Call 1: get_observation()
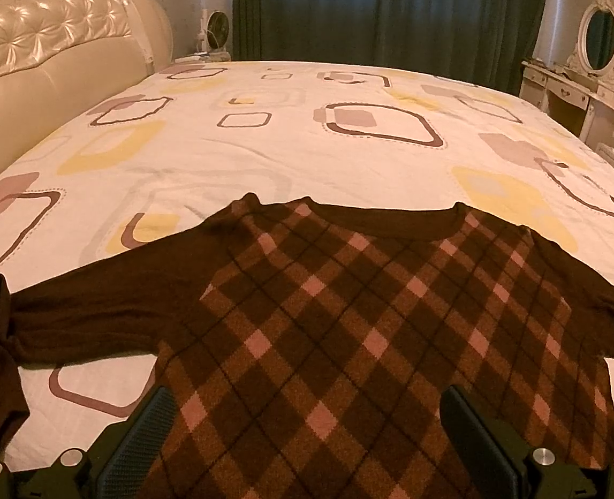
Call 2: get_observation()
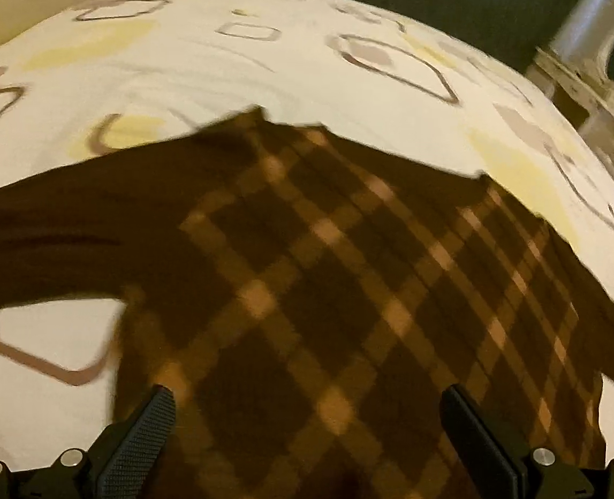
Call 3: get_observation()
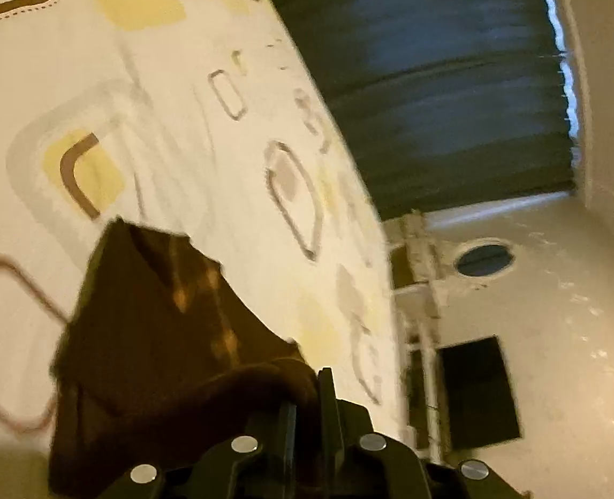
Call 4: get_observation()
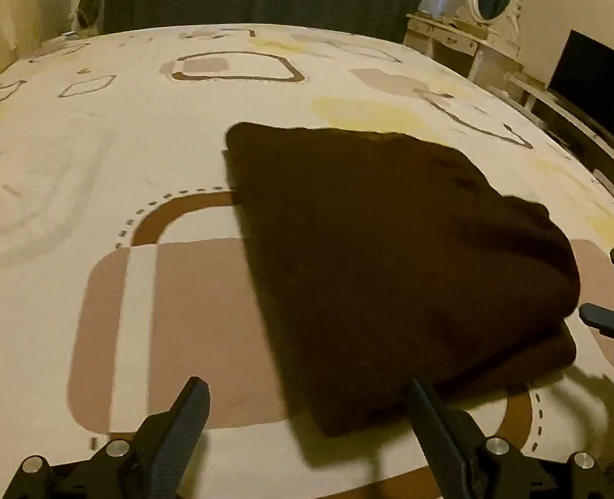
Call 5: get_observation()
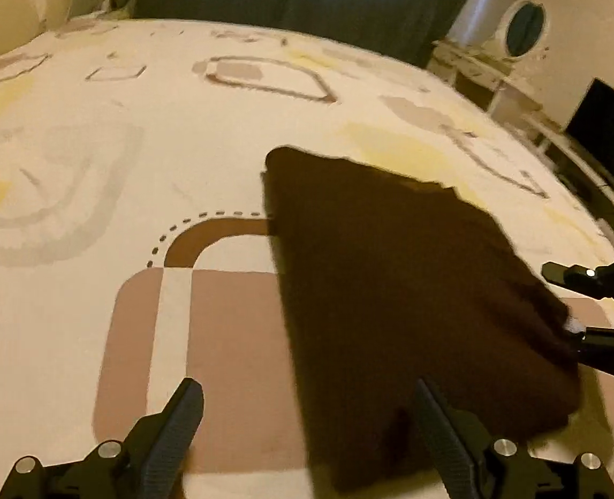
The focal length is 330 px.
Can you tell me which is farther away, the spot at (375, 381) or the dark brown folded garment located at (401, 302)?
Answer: dark brown folded garment located at (401, 302)
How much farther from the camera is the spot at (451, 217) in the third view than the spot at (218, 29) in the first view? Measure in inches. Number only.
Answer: 47.7
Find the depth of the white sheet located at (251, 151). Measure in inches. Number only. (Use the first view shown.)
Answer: 20.0
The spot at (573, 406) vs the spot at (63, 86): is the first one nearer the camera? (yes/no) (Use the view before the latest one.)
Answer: Yes
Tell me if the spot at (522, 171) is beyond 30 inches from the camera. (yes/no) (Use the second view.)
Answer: No
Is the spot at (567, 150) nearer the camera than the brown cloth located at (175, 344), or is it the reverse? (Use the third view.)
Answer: brown cloth located at (175, 344)
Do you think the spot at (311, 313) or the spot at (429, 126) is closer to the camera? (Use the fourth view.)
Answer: spot at (311, 313)
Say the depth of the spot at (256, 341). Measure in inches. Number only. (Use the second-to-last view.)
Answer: 6.2
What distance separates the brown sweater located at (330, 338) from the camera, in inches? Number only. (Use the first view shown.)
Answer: 9.2
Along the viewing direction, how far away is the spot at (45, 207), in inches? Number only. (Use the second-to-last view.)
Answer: 8.2
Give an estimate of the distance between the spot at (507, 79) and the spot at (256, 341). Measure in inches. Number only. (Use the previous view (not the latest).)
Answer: 96.0
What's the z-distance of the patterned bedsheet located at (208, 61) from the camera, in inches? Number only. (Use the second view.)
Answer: 15.0
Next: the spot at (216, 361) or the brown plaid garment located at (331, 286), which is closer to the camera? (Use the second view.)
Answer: spot at (216, 361)
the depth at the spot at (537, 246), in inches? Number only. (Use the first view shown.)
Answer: 13.0
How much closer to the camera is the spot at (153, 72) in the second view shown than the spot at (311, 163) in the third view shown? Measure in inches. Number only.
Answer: 23.1
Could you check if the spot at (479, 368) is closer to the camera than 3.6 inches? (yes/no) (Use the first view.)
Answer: No
